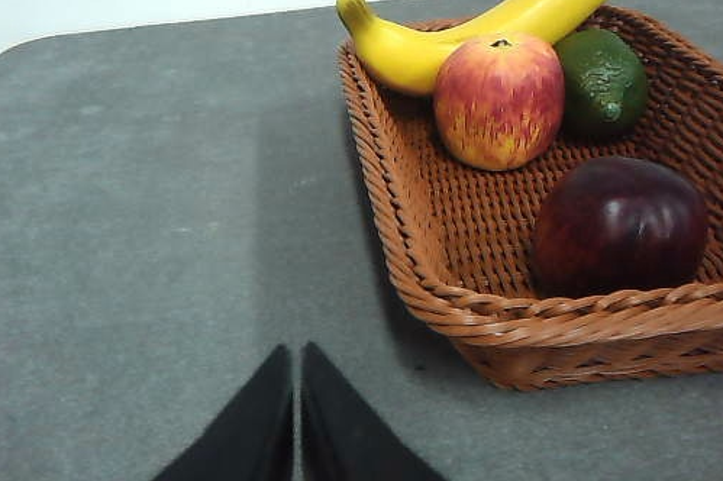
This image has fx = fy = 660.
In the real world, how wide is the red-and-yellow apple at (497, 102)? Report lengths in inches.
2.6 inches
